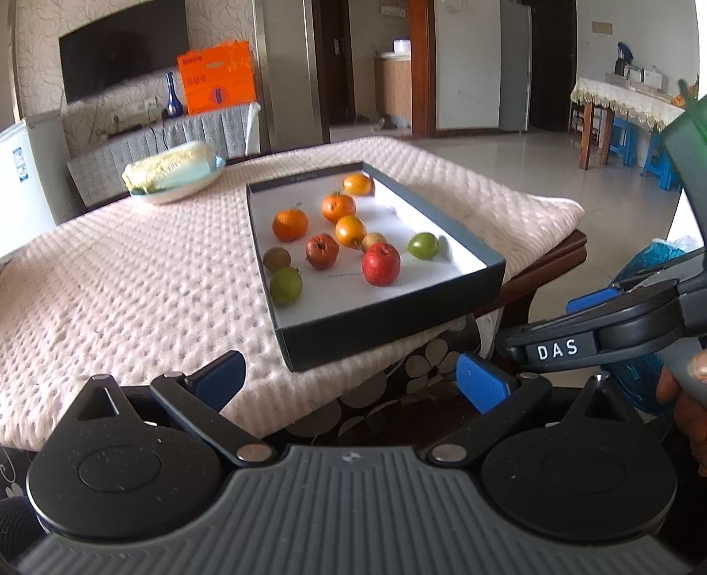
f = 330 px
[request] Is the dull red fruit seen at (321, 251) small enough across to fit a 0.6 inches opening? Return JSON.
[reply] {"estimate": false}
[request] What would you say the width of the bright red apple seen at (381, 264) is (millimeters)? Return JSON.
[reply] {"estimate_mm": 32}
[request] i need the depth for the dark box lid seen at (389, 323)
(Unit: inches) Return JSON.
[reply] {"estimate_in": 8.6}
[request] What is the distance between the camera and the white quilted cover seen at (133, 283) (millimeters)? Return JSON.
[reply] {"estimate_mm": 322}
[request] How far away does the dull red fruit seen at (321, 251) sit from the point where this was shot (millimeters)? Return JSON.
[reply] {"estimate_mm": 292}
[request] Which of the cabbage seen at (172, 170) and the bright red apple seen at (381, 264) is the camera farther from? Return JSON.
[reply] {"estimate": "cabbage"}
